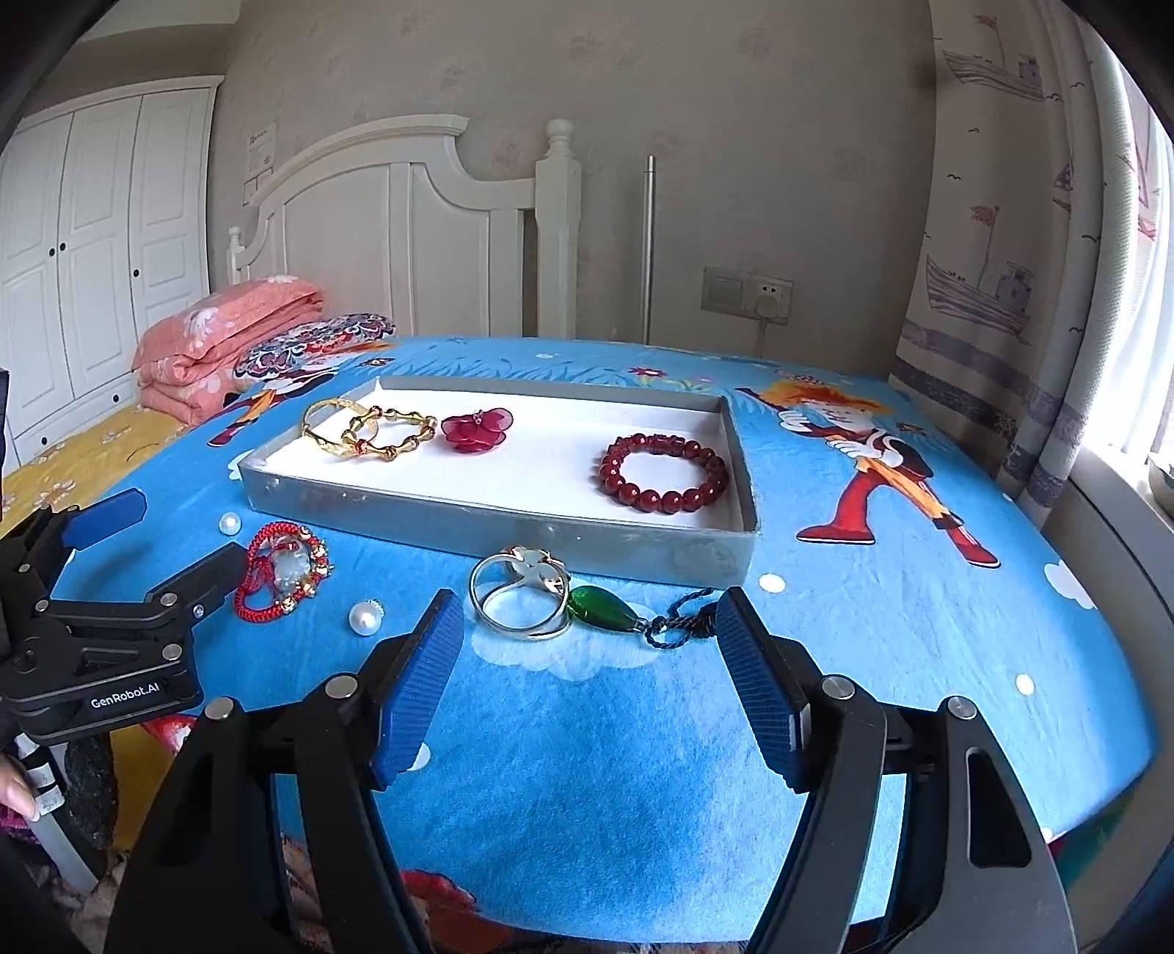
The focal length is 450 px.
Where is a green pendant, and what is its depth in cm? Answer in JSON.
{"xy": [588, 604], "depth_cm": 17.6}
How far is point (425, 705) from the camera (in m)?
0.078
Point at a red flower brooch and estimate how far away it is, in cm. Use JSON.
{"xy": [478, 432], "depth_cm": 28.6}
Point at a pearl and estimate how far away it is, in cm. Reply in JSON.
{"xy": [365, 617], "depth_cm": 15.8}
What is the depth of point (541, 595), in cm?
18.8
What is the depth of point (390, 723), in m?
0.062
